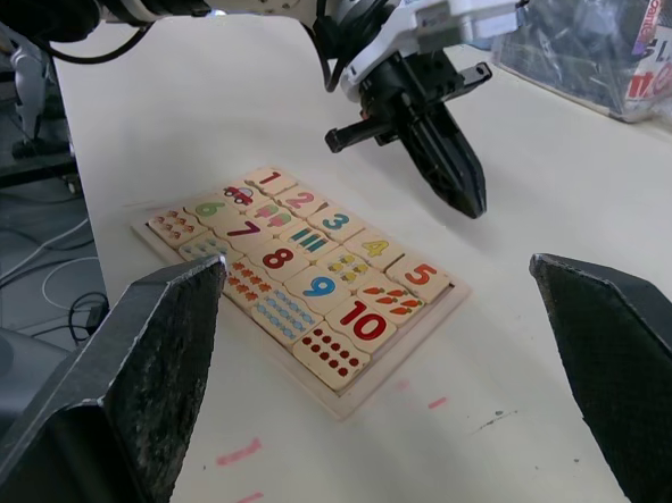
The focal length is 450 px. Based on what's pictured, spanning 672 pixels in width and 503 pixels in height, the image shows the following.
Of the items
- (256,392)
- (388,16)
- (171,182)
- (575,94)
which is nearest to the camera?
(256,392)

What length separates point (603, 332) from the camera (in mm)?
76

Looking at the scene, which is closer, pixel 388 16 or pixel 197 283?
pixel 197 283

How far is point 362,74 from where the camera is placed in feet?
0.87

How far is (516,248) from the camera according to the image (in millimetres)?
326

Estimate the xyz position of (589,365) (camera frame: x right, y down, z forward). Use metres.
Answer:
(0.046, 0.021, 0.081)

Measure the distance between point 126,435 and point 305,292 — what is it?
0.21 metres

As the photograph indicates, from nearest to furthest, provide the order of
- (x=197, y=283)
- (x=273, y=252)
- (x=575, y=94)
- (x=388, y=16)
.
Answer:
(x=197, y=283), (x=388, y=16), (x=273, y=252), (x=575, y=94)

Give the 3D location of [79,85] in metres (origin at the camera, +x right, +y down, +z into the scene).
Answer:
(-0.280, -0.180, 0.471)

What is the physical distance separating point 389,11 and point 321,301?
0.585 feet

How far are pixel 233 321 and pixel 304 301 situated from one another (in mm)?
42

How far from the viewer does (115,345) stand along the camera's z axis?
0.205 feet

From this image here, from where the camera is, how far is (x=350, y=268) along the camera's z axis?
0.29m

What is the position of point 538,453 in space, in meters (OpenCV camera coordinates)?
(0.096, 0.096, 0.210)

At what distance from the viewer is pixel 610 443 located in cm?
7.6

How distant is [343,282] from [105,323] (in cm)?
21.5

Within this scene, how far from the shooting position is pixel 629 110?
1.656 ft

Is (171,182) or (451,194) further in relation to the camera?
(171,182)

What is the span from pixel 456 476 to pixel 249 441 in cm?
9.5

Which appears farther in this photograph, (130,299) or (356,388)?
(356,388)

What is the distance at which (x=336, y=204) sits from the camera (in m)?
0.34

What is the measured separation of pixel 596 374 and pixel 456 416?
0.510 ft

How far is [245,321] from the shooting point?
0.25 m
